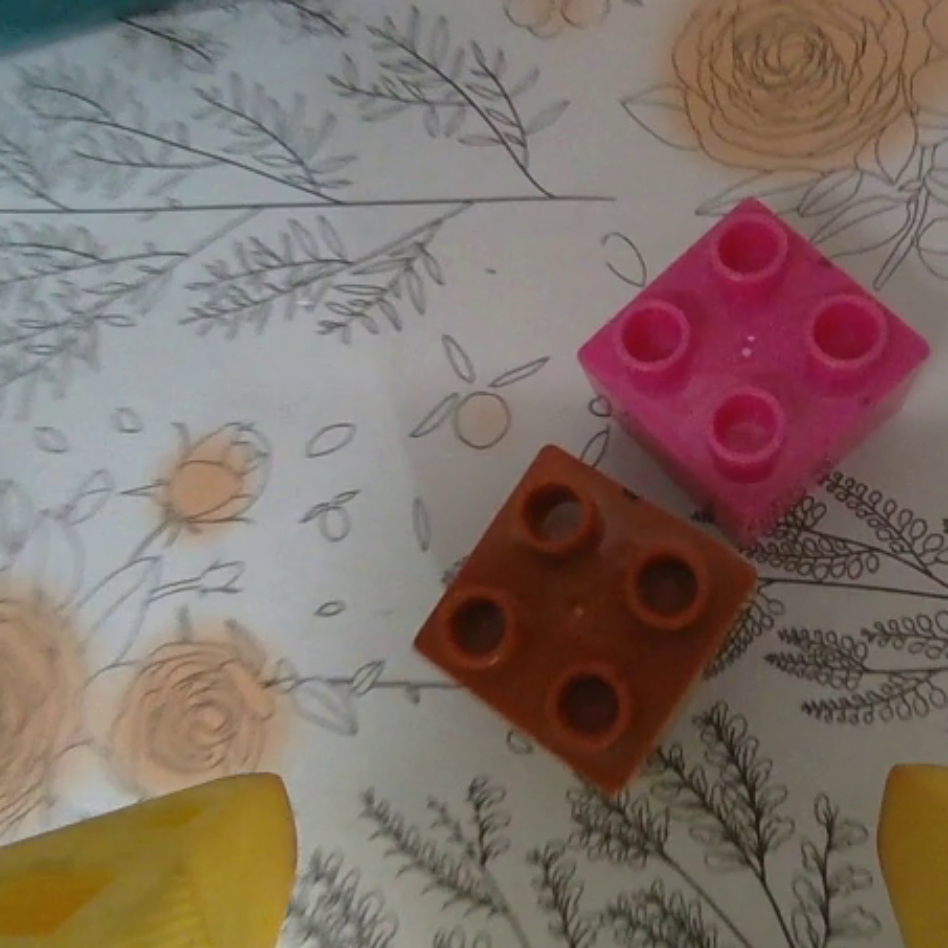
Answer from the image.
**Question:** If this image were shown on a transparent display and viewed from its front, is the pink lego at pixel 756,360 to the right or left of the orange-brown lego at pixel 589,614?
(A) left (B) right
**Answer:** (B)

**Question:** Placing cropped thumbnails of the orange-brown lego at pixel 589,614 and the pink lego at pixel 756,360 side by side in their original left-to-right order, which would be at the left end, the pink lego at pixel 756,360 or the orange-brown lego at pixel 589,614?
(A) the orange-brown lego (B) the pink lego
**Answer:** (A)

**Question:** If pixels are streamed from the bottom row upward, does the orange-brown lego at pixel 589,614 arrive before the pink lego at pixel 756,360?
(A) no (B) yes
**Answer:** (B)

